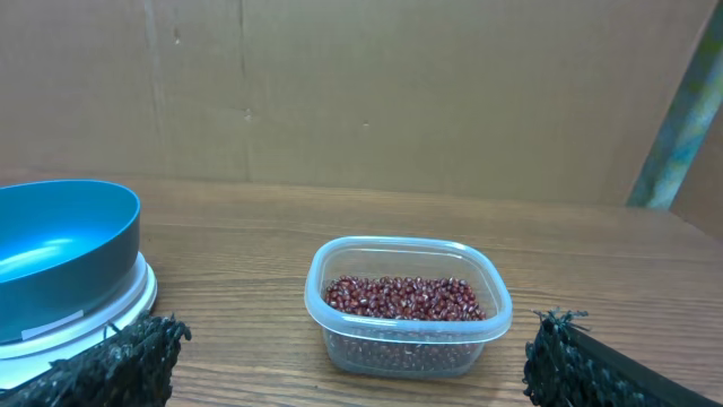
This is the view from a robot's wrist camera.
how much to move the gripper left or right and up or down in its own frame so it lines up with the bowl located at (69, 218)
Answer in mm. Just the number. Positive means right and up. (-284, -91)
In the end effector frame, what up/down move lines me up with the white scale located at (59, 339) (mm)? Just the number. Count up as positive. -129
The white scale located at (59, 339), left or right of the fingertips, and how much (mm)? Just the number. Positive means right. -218
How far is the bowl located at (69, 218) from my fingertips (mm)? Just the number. 383
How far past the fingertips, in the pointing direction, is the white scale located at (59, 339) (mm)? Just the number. 125
